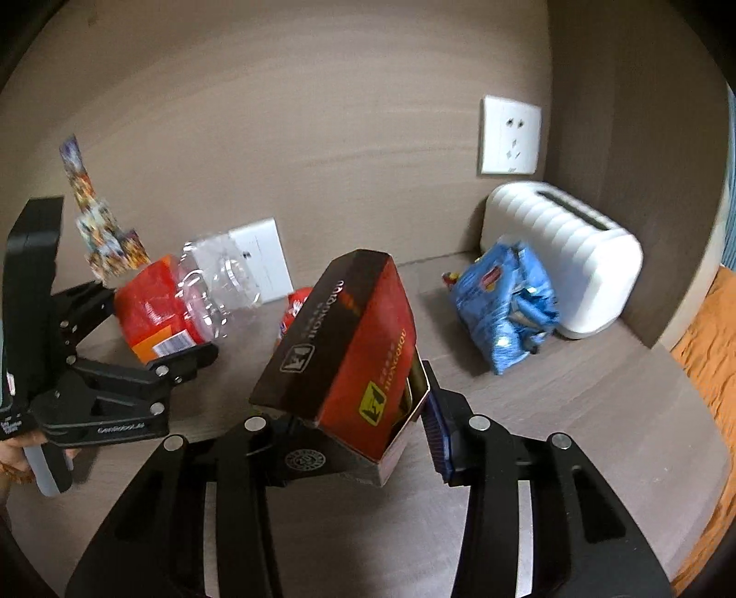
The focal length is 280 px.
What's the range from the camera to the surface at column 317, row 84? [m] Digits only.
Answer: 0.175
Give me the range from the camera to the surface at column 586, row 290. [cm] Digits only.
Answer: 17.3
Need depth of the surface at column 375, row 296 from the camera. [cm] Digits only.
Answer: 7.9
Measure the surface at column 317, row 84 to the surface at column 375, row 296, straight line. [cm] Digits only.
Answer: 20.2
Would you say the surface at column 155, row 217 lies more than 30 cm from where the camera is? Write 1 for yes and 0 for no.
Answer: 0
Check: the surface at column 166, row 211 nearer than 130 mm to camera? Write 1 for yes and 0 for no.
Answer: 0
